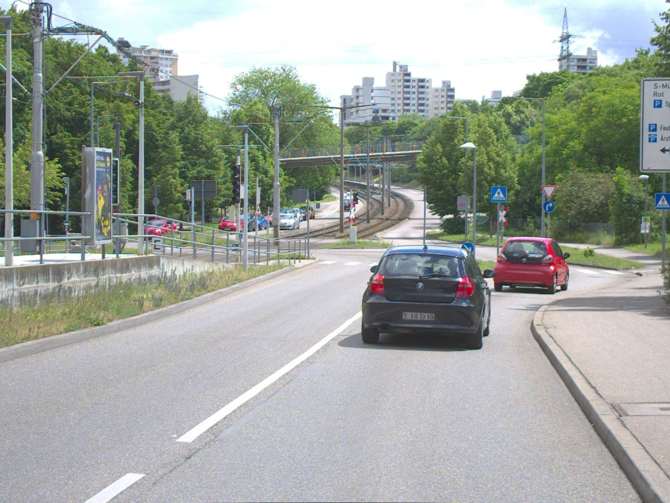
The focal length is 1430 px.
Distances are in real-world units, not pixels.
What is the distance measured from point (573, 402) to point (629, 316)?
12.4m

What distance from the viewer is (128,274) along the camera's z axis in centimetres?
2865

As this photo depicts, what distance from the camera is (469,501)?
860cm

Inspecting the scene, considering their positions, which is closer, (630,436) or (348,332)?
(630,436)

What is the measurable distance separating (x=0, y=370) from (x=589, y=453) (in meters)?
7.04

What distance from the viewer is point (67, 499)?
26.9ft

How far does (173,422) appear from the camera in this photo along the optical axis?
11.7 meters

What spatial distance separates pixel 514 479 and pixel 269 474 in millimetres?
1628

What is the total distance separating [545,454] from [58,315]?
13.1 metres

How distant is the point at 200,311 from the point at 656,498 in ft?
59.6

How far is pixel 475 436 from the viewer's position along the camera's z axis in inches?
451

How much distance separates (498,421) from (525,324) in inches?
521

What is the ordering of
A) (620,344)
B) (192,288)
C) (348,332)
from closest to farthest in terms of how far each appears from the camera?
(620,344), (348,332), (192,288)

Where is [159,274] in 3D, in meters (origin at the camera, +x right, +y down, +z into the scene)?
(-3.81, 0.50, 31.14)

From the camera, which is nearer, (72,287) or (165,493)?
(165,493)

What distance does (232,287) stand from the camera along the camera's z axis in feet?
105

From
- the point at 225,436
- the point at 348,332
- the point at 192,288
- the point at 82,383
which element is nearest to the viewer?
the point at 225,436

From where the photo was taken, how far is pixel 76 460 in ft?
31.9

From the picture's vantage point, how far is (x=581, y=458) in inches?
412

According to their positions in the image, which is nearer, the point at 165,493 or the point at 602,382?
the point at 165,493

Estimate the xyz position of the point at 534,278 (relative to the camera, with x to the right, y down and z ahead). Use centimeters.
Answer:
(509, 69, 3670)

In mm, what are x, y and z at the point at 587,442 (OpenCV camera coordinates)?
(1979, 1488, 11279)

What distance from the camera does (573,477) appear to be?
9535mm
